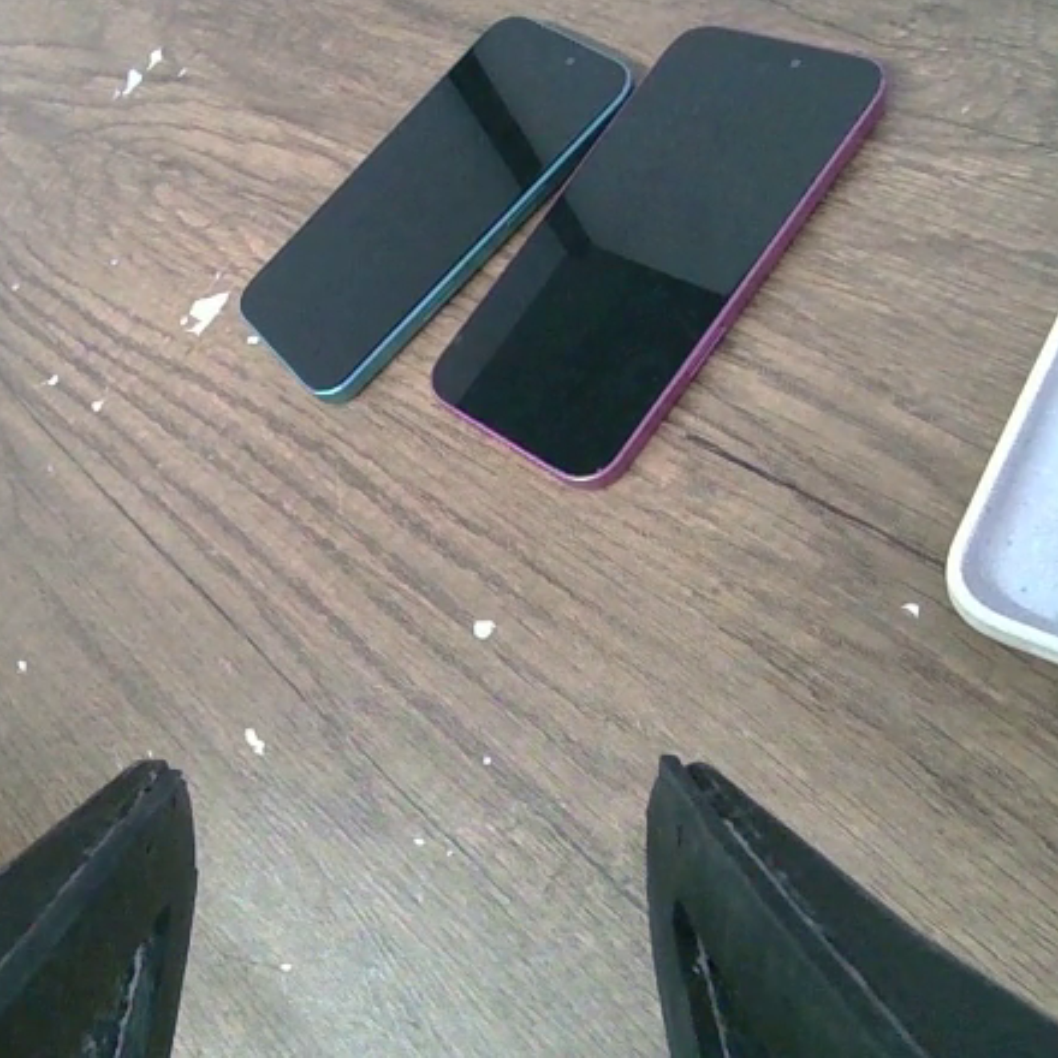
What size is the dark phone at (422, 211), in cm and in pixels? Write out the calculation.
Actual span ≈ 14.7 cm
Edges: (282, 359), (582, 44)
Span in the image = √((582 - 282)² + (359 - 44)²) = 435 px
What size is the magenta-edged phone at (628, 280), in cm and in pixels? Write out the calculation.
Actual span ≈ 14.7 cm
Edges: (510, 444), (801, 43)
Span in the image = √((801 - 510)² + (444 - 43)²) = 495 px
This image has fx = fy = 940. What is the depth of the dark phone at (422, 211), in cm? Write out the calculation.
Distance from the camera = focal length × actual span / span in the image = 940 × 14.7 / 435 = 31.8 cm
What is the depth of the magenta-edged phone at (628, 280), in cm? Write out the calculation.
Distance from the camera = focal length × actual span / span in the image = 940 × 14.7 / 495 = 27.9 cm
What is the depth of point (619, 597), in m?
0.24
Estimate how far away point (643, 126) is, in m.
0.29
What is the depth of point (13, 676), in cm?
33.2
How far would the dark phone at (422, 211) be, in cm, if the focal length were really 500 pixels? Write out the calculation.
Distance from the camera = focal length × actual span / span in the image = 500 × 14.7 / 435 = 16.9 cm
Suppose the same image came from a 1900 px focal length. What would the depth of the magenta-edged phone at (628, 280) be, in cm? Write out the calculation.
Distance from the camera = focal length × actual span / span in the image = 1900 × 14.7 / 495 = 56.4 cm
